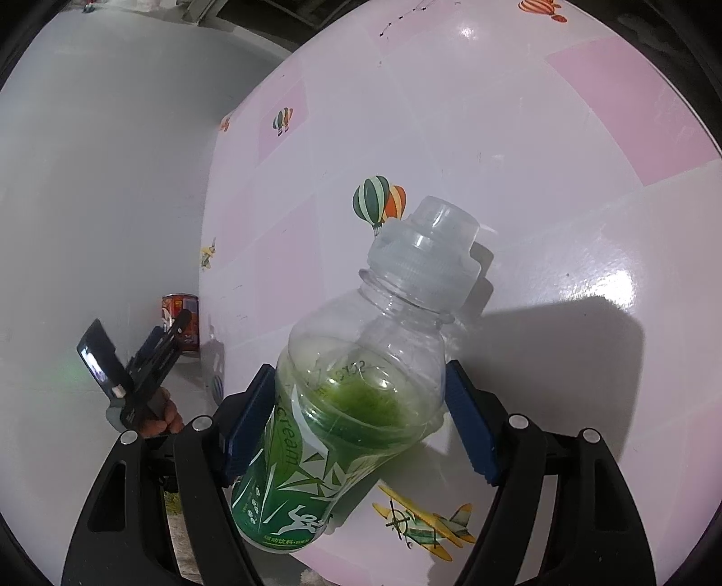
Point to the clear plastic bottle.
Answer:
(361,383)

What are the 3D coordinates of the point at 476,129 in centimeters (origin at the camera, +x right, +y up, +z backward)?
(6.8, 9.7, -12.7)

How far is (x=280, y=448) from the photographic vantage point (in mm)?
99

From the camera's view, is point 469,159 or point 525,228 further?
point 469,159

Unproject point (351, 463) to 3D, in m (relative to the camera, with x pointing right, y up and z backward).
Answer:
(-0.002, -0.066, -0.096)

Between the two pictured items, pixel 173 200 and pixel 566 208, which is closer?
pixel 566 208

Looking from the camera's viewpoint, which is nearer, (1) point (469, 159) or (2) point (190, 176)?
(1) point (469, 159)

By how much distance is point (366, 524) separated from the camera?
15.0cm

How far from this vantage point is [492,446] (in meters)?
0.064

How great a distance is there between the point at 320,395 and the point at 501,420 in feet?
0.201

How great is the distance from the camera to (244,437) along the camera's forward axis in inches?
2.96

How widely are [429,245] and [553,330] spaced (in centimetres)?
6.8

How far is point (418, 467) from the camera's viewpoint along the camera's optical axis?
5.26 inches

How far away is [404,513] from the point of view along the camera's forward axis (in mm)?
126

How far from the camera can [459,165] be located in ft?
0.440

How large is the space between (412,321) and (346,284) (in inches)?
3.49

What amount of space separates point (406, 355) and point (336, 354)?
0.025 m

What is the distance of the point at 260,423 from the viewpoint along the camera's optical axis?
0.089 m
